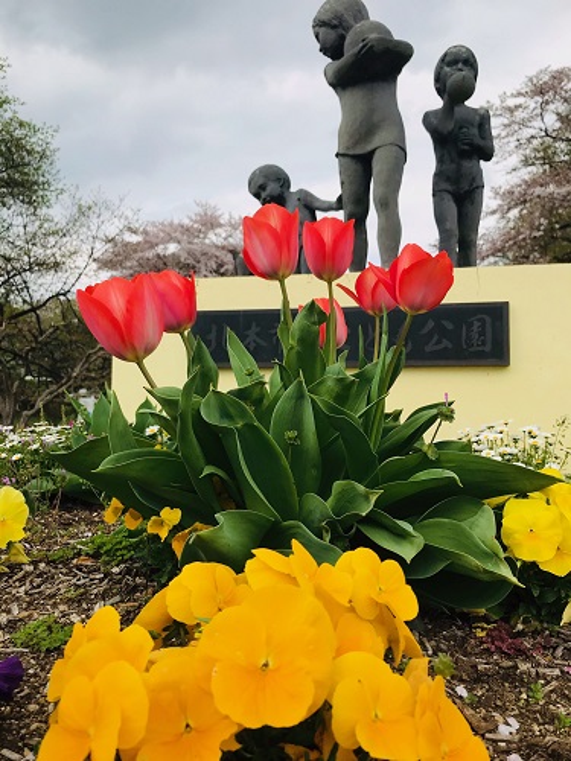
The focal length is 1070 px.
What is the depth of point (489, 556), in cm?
98.3
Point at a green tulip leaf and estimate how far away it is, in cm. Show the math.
Position in the image: (469, 474)
Edge pixels: (381, 464), (556, 481)
Size in the image = sqrt((556 - 381)^2 + (481 - 464)^2) = 176 px
Actual size ≈ 17.0 cm
Depth = focal length * actual size / size in the image = 1070 * 17.0 / 176 = 103.4 cm
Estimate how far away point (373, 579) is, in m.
0.821
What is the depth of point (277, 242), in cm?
103.4
